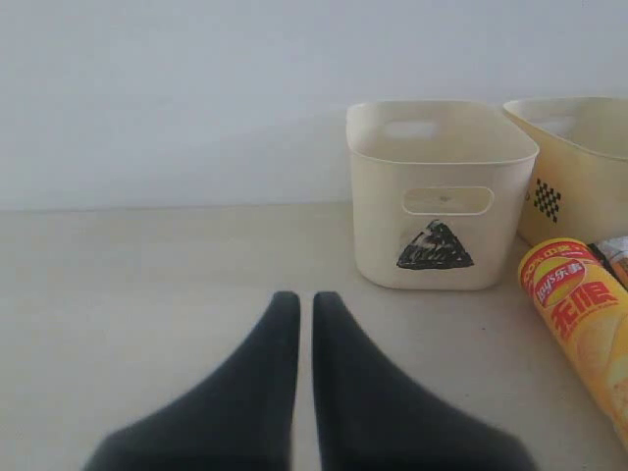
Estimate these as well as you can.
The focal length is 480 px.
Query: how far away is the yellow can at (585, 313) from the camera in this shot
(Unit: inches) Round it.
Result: 14 inches
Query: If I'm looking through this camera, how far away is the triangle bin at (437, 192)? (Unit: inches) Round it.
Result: 18 inches
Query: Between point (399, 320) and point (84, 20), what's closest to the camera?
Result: point (399, 320)
